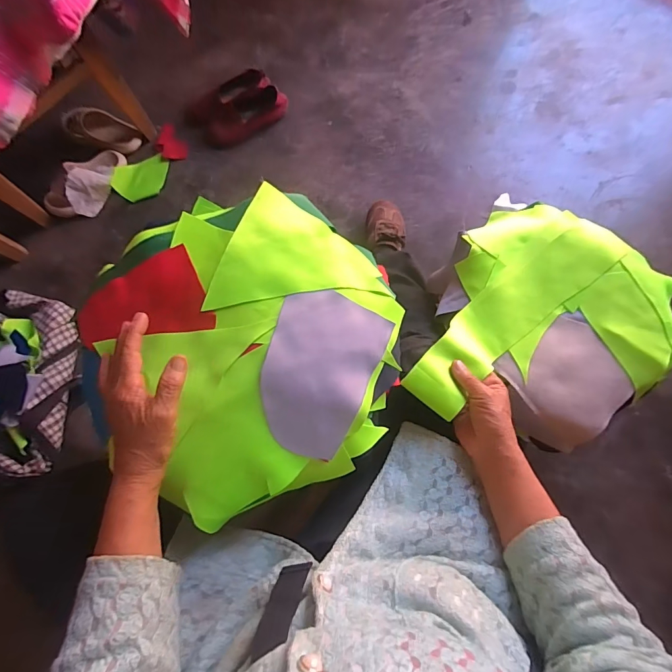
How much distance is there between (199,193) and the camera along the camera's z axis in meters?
1.027

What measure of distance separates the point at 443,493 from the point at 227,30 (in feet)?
4.221

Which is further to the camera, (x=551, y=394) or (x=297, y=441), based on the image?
(x=551, y=394)

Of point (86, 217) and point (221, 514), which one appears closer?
point (221, 514)

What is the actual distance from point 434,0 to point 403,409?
125.1 centimetres

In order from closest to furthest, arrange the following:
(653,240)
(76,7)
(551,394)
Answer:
(551,394) → (76,7) → (653,240)

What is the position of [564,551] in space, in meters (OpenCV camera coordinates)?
(0.215, 0.203, 0.369)

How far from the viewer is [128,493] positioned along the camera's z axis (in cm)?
34.2

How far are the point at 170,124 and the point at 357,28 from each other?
59.6 centimetres

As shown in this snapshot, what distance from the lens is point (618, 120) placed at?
101.8cm

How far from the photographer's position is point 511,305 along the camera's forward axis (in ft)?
1.895

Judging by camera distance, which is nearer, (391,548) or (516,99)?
(391,548)

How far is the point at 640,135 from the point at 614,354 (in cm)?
80.7

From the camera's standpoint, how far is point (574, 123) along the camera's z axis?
1034 millimetres

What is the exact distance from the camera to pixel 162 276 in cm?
42.5

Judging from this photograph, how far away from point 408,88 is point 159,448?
1.110 m

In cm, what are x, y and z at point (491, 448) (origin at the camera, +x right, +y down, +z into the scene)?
(17.4, 12.6, 43.8)

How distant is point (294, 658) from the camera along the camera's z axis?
0.257 meters

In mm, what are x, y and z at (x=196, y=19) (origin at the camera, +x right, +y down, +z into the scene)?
(-376, -850, 1051)

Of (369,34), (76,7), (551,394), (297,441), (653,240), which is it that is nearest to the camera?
(297,441)

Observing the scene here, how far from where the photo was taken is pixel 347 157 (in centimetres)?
102.9

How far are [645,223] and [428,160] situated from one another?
1.876 feet

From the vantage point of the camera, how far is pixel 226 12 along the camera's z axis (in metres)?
1.078
